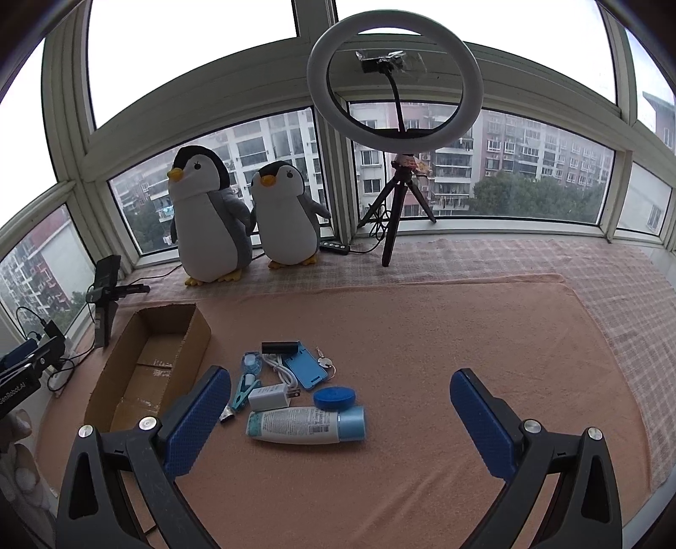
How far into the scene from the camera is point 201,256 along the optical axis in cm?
49.4

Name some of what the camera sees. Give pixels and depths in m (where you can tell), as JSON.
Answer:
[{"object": "white-and-blue bottle", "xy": [306, 425], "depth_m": 0.261}, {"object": "blue round lid", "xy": [334, 397], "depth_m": 0.279}, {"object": "white charger plug", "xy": [268, 397], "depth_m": 0.289}, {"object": "black bar", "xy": [279, 349], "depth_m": 0.354}, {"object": "tripod", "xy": [395, 80]}, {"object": "teal clip", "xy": [243, 391], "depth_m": 0.323}]

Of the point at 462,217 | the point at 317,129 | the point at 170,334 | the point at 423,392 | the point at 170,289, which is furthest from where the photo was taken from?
the point at 462,217

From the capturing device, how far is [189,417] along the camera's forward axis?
2.76 inches

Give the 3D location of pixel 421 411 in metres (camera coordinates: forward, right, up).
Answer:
(0.283, 0.100, -0.143)

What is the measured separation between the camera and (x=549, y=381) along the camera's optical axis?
0.266 m

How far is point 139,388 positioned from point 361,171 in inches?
24.16

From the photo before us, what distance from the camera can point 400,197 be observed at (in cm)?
45.5

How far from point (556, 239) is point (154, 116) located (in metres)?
1.041

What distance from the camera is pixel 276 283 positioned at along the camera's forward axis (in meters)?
0.506

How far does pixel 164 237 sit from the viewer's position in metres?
0.638

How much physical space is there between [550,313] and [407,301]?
27.6cm

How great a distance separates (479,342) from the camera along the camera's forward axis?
1.125ft

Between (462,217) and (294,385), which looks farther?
(462,217)

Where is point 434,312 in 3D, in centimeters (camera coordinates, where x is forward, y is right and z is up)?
(40.0, 15.4, -3.0)

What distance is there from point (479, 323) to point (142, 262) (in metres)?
0.907

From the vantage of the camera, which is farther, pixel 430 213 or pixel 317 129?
pixel 430 213

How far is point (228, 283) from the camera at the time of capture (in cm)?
53.0
